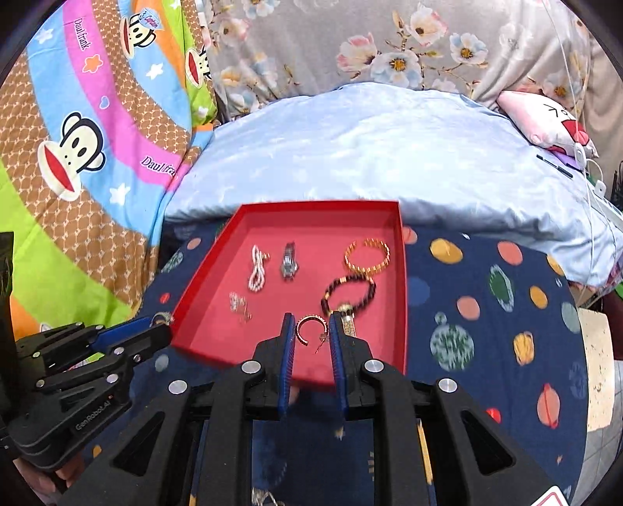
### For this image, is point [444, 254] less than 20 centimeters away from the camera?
no

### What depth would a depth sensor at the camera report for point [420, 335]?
22.4 centimeters

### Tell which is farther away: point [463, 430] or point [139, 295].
point [139, 295]

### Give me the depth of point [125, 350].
10.6 centimeters

